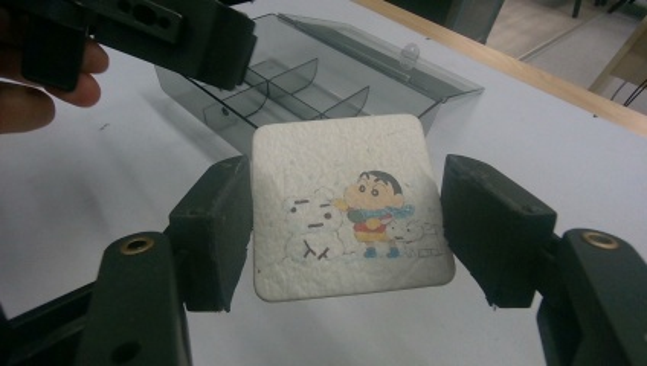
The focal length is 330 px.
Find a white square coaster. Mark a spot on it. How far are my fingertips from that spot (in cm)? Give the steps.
Where the fingertips would meet: at (349, 202), depth: about 11.2 cm
White square coaster: at (348, 240), depth: about 8.5 cm
Forward = object depth - fingertip depth = 8.5 - 11.2 = -2.7 cm
Right of the fingertips: about -0.2 cm
Down from the fingertips: about 0.8 cm
Distance = sqrt(forward^2 + right^2 + down^2) = sqrt((-2.7)^2 + (-0.2)^2 + 0.8^2) = 2.8 cm
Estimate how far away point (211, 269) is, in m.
0.067
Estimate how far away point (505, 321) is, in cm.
17.7
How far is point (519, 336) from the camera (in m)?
0.172
